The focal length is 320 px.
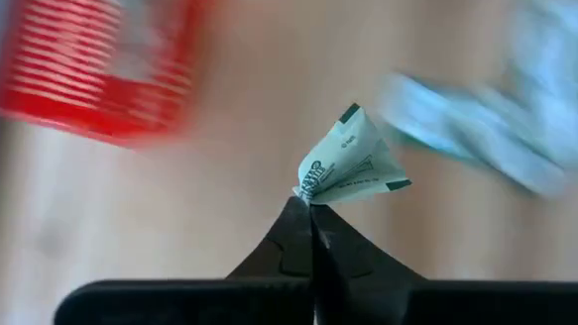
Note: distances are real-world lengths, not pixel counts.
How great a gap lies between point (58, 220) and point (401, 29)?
290mm

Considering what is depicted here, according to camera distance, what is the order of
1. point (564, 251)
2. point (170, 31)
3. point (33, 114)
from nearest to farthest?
point (564, 251)
point (33, 114)
point (170, 31)

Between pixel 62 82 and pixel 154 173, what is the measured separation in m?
0.091

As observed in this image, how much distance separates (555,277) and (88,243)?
300 mm

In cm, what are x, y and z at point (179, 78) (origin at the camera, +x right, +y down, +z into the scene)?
(-7.9, -6.0, 22.8)

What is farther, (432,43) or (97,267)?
(97,267)

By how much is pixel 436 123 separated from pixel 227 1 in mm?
164

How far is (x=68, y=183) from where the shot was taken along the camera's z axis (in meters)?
0.253

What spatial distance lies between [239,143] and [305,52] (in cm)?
7.4

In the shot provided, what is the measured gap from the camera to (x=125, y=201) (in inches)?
9.34

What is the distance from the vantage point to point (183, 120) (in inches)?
8.96

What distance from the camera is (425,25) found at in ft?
0.622

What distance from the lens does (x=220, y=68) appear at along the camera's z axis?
224mm

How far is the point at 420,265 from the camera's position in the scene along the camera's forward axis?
0.591 ft

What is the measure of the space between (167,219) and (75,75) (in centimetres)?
12.5

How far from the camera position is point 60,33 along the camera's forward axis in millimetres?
219

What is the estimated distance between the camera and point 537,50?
16.9cm

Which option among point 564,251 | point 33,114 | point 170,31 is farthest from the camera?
point 170,31

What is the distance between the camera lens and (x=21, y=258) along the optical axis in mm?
261

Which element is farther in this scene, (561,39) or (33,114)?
(33,114)

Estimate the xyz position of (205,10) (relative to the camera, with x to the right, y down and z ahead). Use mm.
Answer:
(-60, -110, 229)

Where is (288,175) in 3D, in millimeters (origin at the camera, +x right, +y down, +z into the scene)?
(-1, 8, 205)

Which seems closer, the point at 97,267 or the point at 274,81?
the point at 274,81
